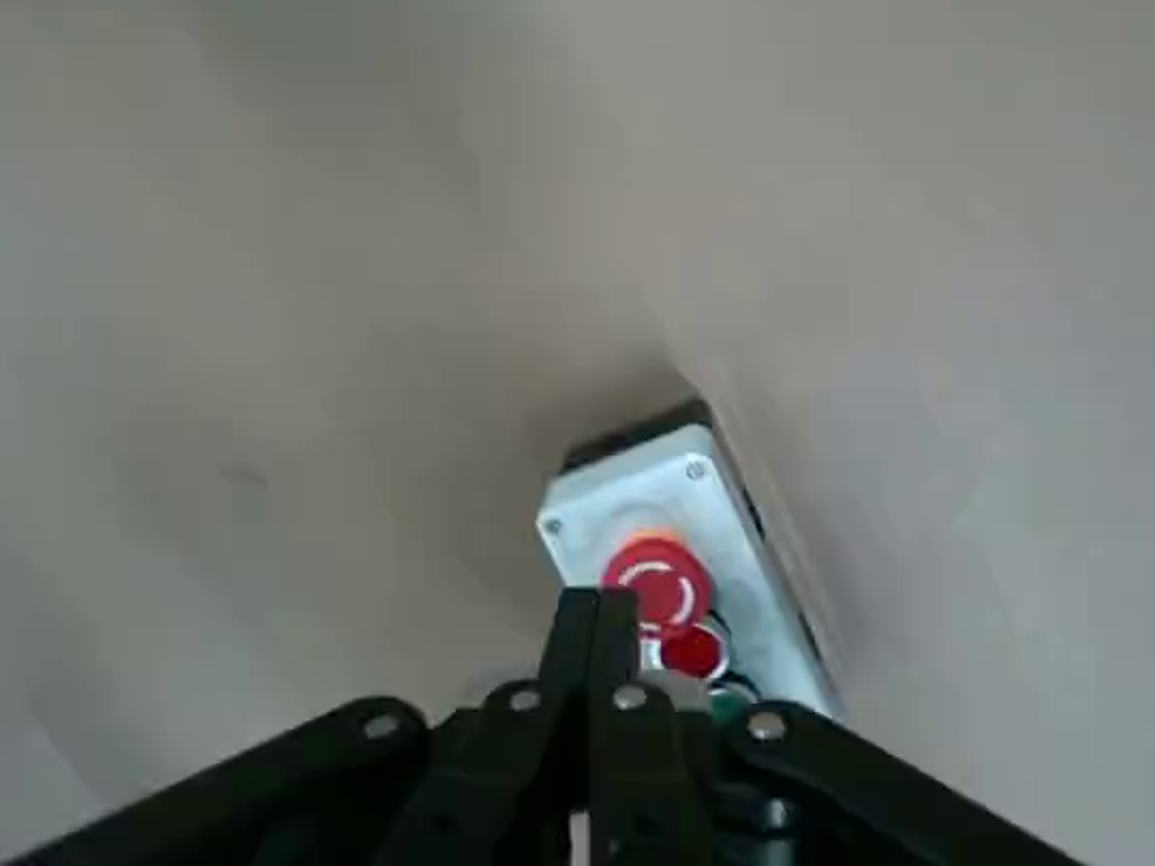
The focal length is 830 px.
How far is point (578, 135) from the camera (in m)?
0.338
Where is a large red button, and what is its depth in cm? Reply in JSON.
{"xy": [674, 589], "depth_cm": 29.6}
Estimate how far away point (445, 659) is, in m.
0.408
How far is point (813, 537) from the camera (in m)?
0.380
